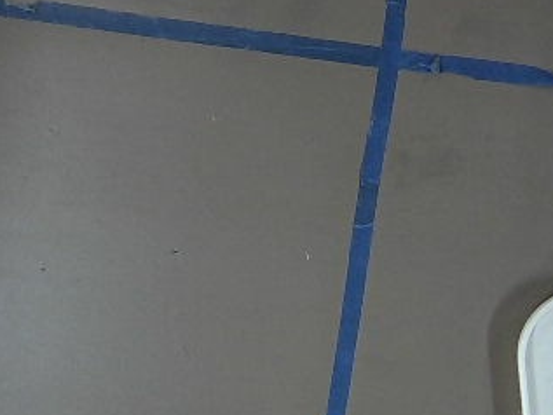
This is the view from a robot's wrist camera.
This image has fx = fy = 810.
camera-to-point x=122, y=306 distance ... 41cm
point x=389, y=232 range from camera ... 41cm
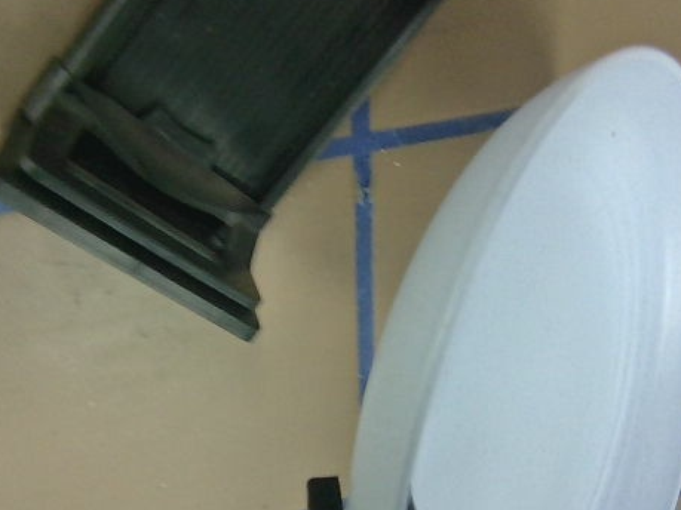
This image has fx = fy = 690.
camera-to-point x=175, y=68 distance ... 30cm
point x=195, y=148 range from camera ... 32cm
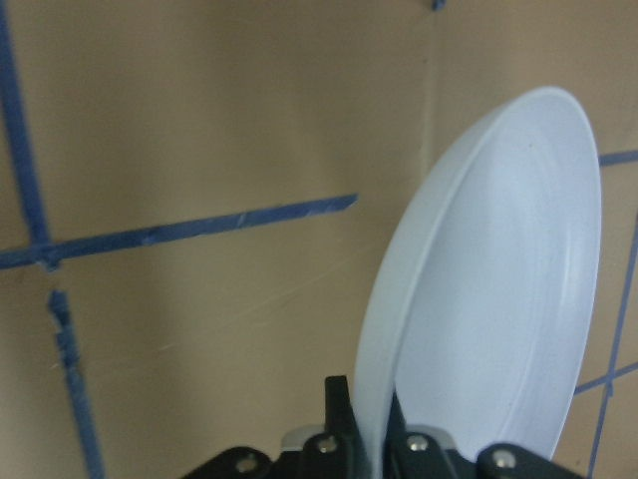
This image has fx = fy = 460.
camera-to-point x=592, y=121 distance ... 38cm
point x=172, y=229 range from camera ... 27cm
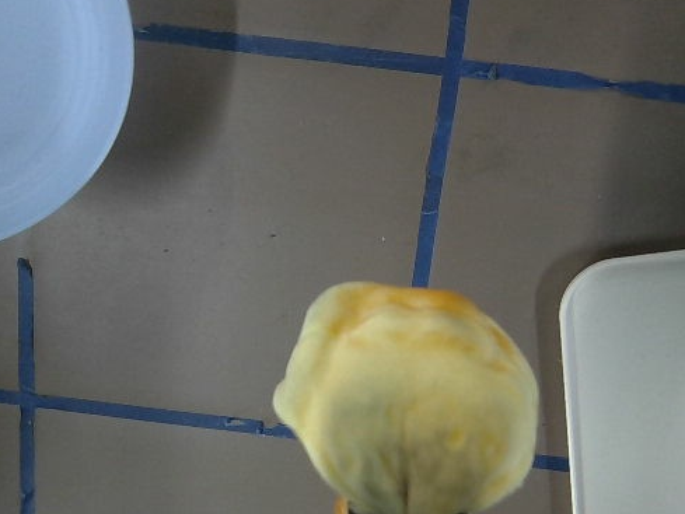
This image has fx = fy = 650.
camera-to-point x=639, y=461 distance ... 41cm
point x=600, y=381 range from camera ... 41cm
